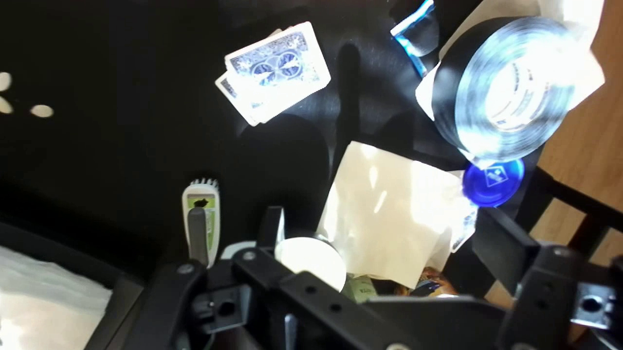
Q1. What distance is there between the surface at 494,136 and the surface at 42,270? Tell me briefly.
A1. It's about 509 mm.

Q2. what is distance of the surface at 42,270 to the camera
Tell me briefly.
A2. Approximately 367 mm.

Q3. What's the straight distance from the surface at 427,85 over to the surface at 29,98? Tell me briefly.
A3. 418 mm or so.

